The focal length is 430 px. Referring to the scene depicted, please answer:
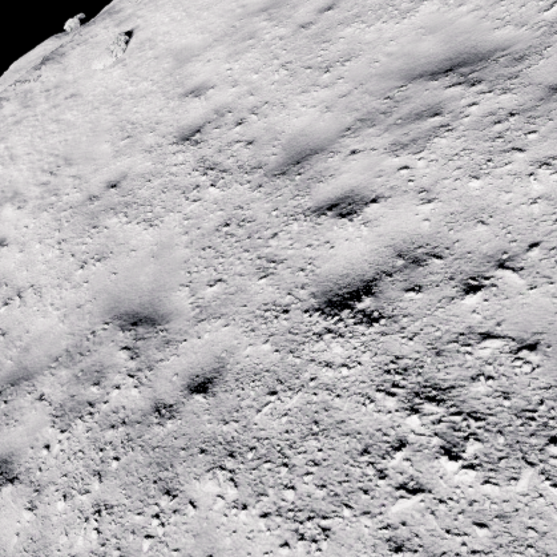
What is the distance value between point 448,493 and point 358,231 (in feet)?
6.93

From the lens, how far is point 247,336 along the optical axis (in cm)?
355

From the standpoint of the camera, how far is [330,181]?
432 centimetres

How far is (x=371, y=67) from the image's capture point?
5341 mm

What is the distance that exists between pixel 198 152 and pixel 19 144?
5245mm

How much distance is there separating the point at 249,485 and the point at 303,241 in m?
2.14

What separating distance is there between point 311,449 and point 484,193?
224 centimetres

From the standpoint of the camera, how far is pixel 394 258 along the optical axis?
3.33m

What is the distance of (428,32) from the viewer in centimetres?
519

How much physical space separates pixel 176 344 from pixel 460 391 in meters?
2.43

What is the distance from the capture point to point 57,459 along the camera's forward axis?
3.59 meters

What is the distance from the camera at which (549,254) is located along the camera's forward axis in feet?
9.06

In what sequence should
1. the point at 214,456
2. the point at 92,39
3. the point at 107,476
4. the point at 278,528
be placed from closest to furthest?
the point at 278,528
the point at 214,456
the point at 107,476
the point at 92,39

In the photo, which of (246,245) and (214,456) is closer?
(214,456)

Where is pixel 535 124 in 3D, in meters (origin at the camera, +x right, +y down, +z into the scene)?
(1.96, -1.18, 3.47)

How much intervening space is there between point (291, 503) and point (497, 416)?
1.26 m

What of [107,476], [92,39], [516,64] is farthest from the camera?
[92,39]

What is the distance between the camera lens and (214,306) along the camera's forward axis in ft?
13.1

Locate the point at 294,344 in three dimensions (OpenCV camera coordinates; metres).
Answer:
(0.11, 0.52, 3.28)

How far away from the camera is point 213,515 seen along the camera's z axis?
2.68 meters

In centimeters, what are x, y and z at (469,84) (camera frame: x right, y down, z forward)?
(178, -181, 419)

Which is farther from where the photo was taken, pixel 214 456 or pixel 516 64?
pixel 516 64
